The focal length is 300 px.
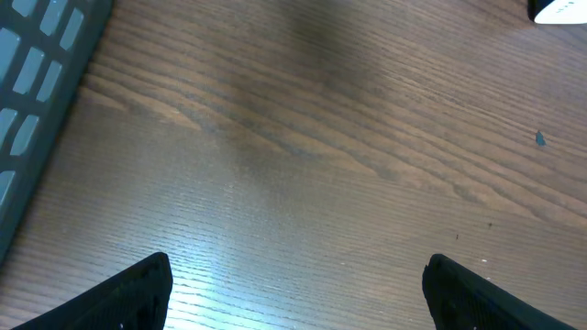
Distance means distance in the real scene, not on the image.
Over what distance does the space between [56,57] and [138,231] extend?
0.439 ft

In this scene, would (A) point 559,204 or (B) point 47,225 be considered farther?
(A) point 559,204

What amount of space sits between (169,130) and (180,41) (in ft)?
0.248

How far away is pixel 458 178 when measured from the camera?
28.8 centimetres

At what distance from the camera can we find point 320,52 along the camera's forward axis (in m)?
0.269

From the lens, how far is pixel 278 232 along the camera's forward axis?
25.6 cm

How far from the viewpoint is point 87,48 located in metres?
0.220

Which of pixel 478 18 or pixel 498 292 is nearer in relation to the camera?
pixel 498 292

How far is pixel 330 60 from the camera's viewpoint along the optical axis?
270 millimetres

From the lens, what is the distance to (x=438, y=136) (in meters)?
0.286

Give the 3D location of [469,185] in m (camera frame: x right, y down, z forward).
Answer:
(0.169, 0.020, 0.290)

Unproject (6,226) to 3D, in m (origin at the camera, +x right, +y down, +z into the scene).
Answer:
(-0.199, 0.042, 0.203)

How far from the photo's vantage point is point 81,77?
0.754ft

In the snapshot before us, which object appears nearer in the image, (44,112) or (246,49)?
(44,112)

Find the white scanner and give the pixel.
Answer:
(559, 9)

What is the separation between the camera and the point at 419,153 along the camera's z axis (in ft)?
0.925

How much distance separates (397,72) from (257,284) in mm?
230

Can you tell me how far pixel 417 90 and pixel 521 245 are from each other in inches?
7.45

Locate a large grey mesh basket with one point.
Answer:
[38, 82]
